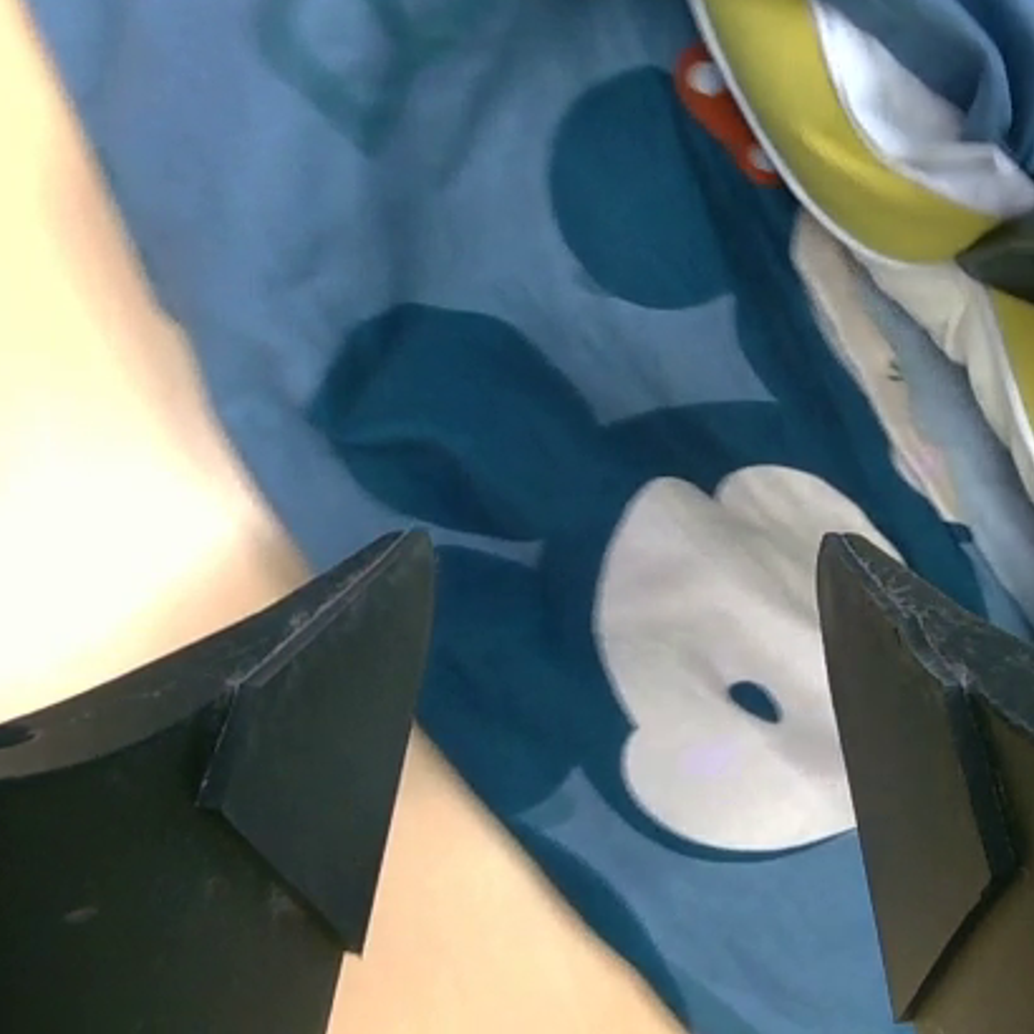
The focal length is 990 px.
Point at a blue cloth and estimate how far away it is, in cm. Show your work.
Position in the image: (480, 286)
Endpoints: (269, 497), (790, 266)
Size in the image = √((790 − 269)² + (497 − 266)²) = 570 px
Actual size ≈ 14.5 cm
Depth = focal length × actual size ÷ size in the image = 990 × 14.5 ÷ 570 = 25.2 cm
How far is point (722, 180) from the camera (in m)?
0.267
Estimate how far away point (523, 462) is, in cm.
24.1
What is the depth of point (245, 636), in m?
0.101
